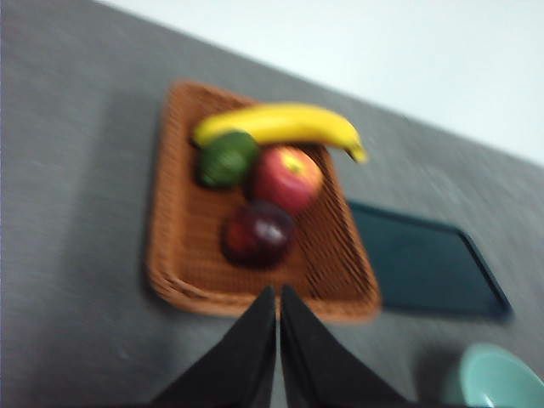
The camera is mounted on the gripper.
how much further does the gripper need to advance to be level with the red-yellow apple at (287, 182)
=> Approximately 25.4 cm
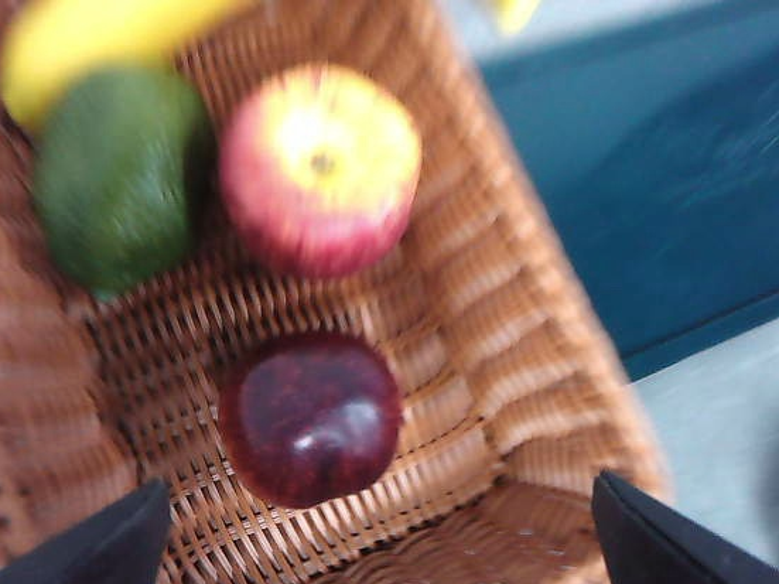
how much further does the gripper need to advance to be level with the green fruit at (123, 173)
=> Approximately 10.8 cm
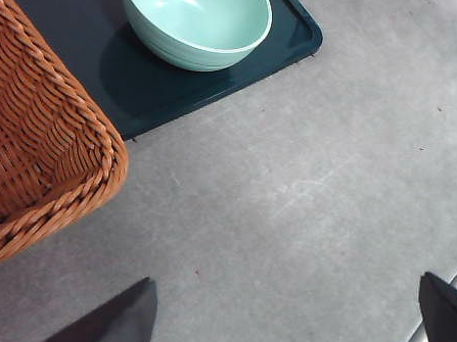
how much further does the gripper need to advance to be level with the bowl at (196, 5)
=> Approximately 35.2 cm
